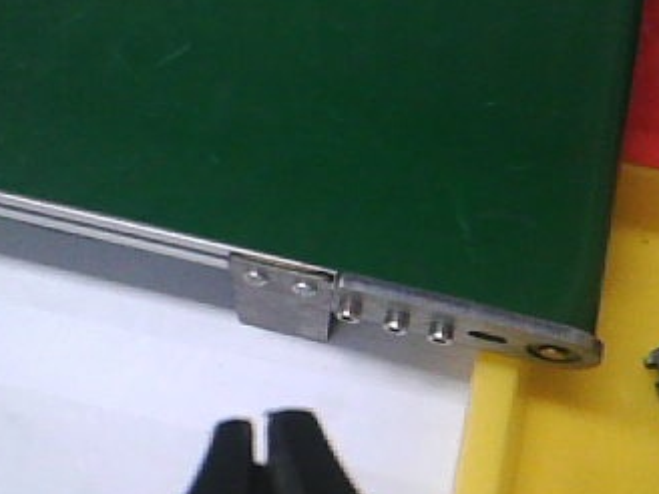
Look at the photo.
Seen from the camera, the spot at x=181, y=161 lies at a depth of 30.9cm.
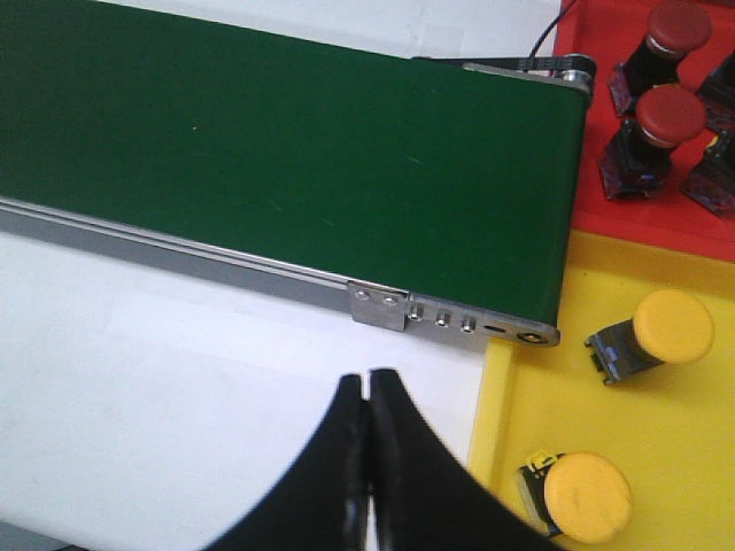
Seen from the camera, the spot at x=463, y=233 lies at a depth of 30.9cm.
